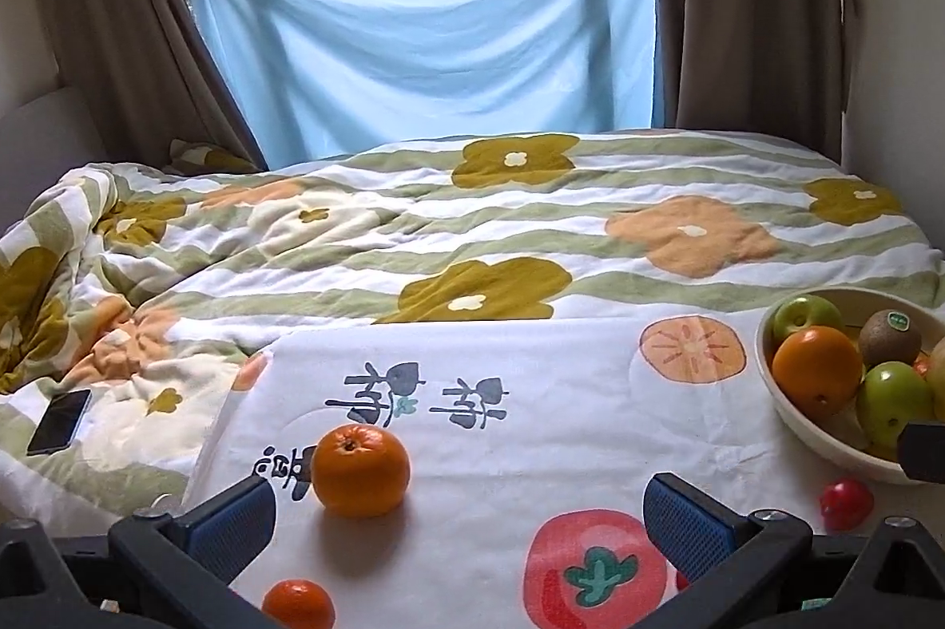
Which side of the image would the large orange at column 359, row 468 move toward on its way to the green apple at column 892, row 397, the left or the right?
right
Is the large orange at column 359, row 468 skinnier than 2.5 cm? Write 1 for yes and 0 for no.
0
